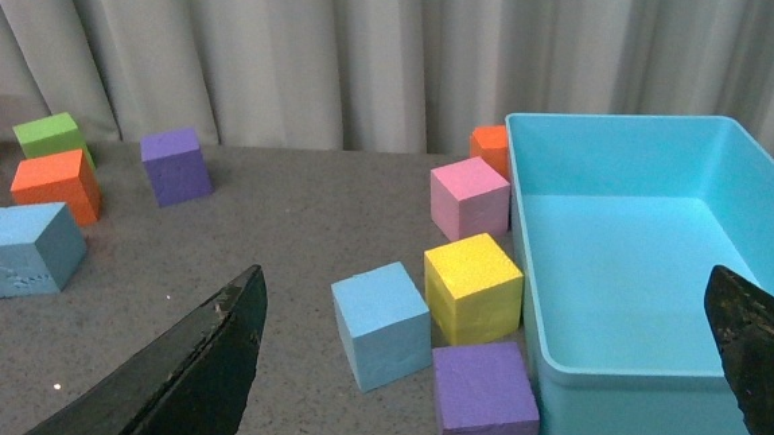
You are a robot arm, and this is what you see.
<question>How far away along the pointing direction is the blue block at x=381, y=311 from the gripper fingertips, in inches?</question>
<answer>8.1 in.</answer>
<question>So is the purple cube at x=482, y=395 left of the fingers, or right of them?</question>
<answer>Should be right.</answer>
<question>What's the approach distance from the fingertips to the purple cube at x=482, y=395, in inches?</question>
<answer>5.4 in forward.</answer>
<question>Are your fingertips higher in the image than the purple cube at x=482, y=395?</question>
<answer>Yes.</answer>
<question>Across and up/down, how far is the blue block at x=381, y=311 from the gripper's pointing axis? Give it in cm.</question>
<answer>You'd move 4.5 cm to the left and 22.0 cm down.</answer>
